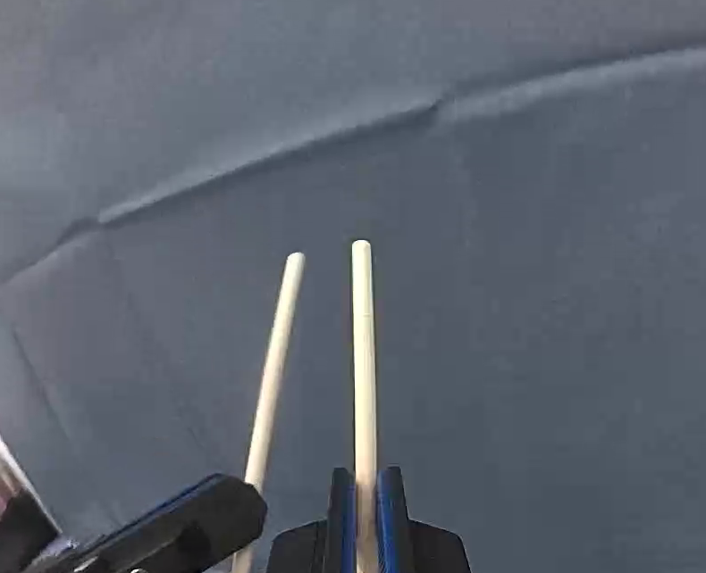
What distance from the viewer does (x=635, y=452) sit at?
0.746 ft

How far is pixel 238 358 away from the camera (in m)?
0.302

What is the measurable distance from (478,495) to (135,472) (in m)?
0.284

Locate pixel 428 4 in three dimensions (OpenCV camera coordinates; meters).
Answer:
(0.028, -0.109, 0.191)

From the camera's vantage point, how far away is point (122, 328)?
13.11 inches

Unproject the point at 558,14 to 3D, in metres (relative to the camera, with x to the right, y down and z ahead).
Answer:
(0.074, -0.101, 0.173)

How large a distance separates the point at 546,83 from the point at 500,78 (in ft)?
0.058

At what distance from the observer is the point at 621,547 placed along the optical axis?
252mm

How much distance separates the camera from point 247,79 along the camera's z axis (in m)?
0.233

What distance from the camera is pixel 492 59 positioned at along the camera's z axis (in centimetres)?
19.0

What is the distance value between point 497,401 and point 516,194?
99 mm

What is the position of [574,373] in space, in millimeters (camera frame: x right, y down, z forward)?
(97, 37, 226)

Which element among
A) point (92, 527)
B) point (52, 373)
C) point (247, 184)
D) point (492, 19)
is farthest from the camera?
point (92, 527)

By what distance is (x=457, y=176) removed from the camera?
213 millimetres

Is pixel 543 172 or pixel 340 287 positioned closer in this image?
pixel 543 172

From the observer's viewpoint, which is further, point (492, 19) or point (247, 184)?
point (247, 184)

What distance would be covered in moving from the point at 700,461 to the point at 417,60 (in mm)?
220

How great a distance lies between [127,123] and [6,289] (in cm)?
21.5

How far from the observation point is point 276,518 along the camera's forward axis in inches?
14.01

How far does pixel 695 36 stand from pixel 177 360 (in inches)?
12.45

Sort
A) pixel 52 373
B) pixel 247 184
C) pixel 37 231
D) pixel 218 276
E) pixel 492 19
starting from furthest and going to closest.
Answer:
pixel 52 373
pixel 37 231
pixel 218 276
pixel 247 184
pixel 492 19

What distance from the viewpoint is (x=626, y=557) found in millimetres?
254

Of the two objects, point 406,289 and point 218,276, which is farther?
point 218,276
